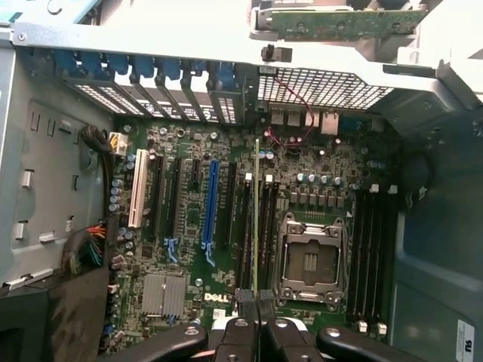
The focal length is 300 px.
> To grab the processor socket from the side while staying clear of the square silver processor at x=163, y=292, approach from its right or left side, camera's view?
Right
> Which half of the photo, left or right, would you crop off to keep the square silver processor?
Right
